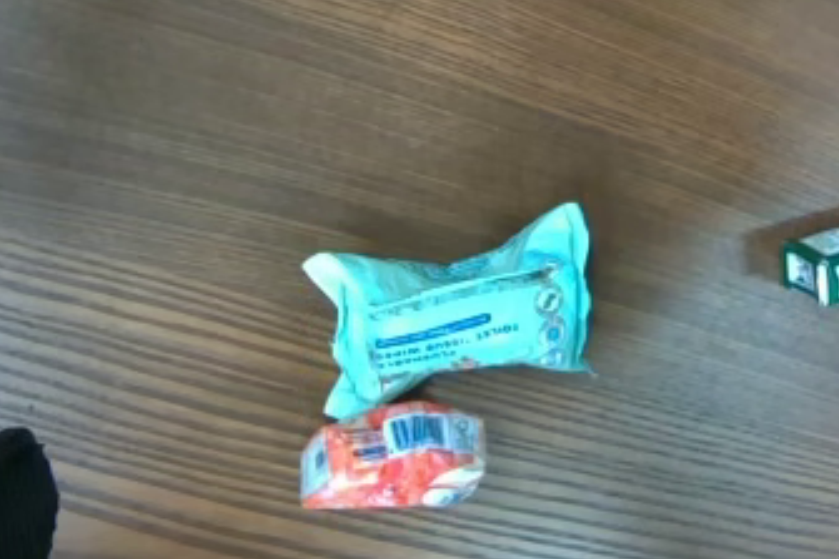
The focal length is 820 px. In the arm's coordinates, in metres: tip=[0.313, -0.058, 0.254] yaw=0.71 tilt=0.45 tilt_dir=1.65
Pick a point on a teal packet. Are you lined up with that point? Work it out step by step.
Teal packet: at (489, 309)
Spot straight below the gripper: (290, 204)
Gap right in the picture ~ 0.077 m
Gap up in the picture ~ -0.040 m
Picture right, in the arm's axes = (cos(yaw), sin(yaw)) = (cos(0.71), sin(0.71)) = (0.758, 0.652)
Picture up, in the arm's axes = (-sin(yaw), cos(yaw)) = (-0.652, 0.758)
Move = gap right * picture right + gap up * picture up = 0.077 * (0.758, 0.652) + (-0.040) * (-0.652, 0.758) = (0.084, 0.020) m
Goal = tip + move = (0.313, -0.058) + (0.084, 0.020) = (0.397, -0.038) m
Distance to move = sqrt(0.084**2 + 0.020**2) = 0.086 m
Lined up (within 0.02 m)? 0.086 >= 0.02, so no
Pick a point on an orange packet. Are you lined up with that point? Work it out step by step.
Orange packet: at (389, 459)
Spot straight below the gripper: (290, 204)
Gap right in the picture ~ 0.034 m
Gap up in the picture ~ -0.100 m
Picture right, in the arm's axes = (cos(yaw), sin(yaw)) = (cos(0.71), sin(0.71)) = (0.758, 0.652)
Picture up, in the arm's axes = (-sin(yaw), cos(yaw)) = (-0.652, 0.758)
Move = gap right * picture right + gap up * picture up = 0.034 * (0.758, 0.652) + (-0.100) * (-0.652, 0.758) = (0.091, -0.054) m
Goal = tip + move = (0.313, -0.058) + (0.091, -0.054) = (0.404, -0.112) m
Distance to move = sqrt(0.091**2 + (-0.054)**2) = 0.106 m
Lined up (within 0.02 m)? 0.106 >= 0.02, so no
